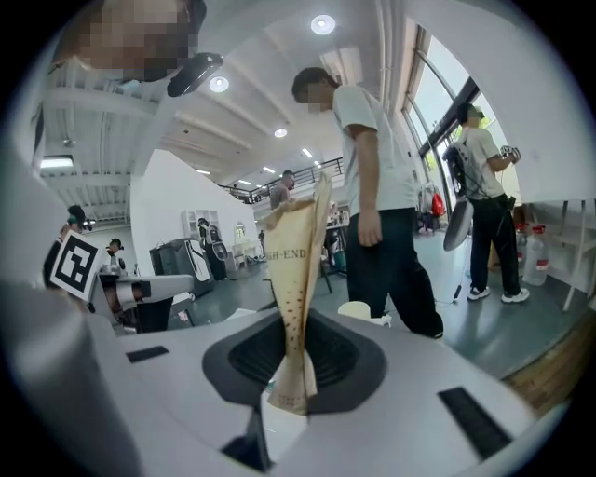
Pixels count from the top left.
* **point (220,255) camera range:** 305 cm.
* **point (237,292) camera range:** 221 cm.
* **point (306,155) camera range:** 733 cm.
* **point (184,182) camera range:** 313 cm.
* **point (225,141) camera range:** 569 cm.
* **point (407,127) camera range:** 344 cm.
